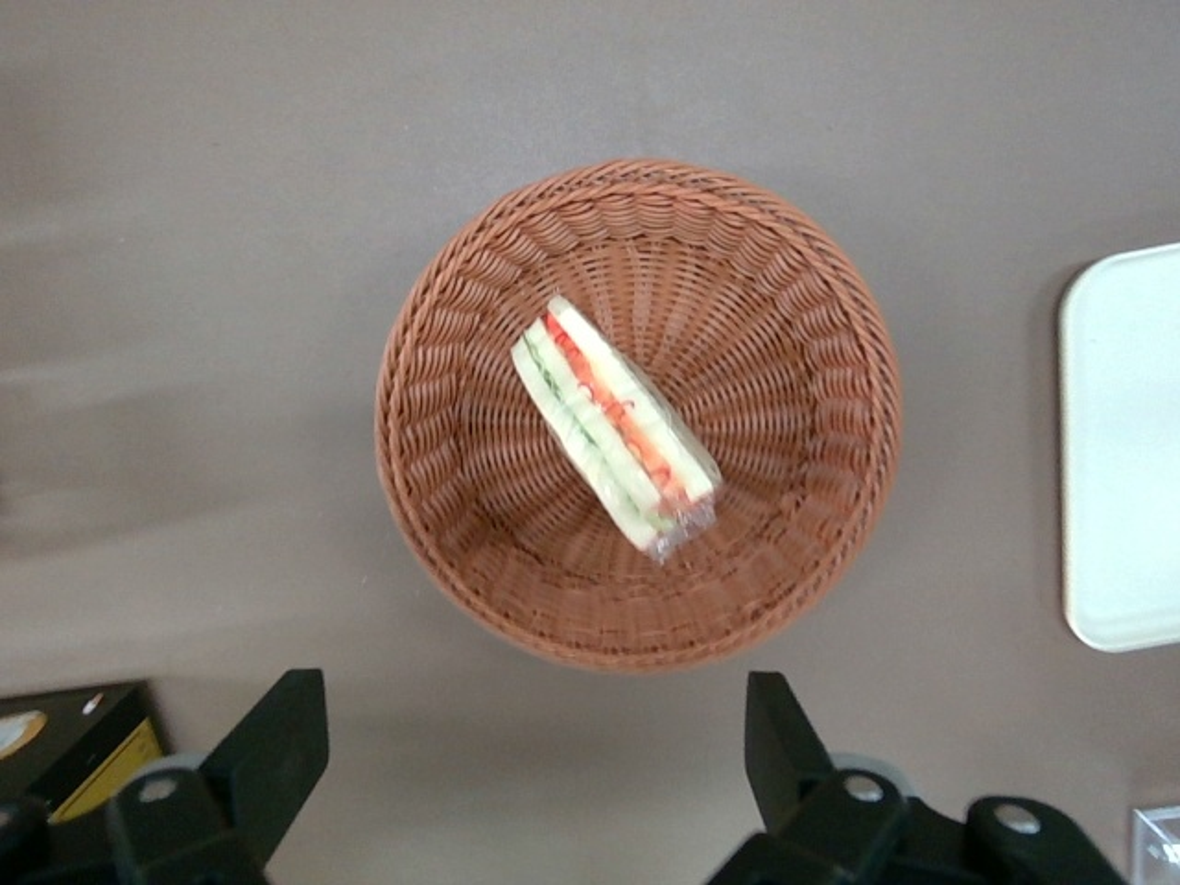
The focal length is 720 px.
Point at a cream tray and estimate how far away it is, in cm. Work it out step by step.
Position in the image: (1125, 463)
Edges: (1119, 255), (1119, 651)
Span in the image = 651 − 255 = 396 px
Real span ≈ 26.7 cm
Distance from the camera = focal length × real span / span in the image = 720 × 26.7 / 396 = 48.5 cm
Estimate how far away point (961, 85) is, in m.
0.402
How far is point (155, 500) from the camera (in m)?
0.466
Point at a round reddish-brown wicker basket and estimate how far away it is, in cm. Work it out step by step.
Position in the image: (443, 498)
Edges: (454, 599), (821, 232)
Span in the image = √((821 − 454)² + (599 − 232)²) = 519 px
Real span ≈ 29.1 cm
Distance from the camera = focal length × real span / span in the image = 720 × 29.1 / 519 = 40.4 cm
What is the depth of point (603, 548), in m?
0.461
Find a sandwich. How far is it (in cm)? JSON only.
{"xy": [614, 424], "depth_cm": 35.4}
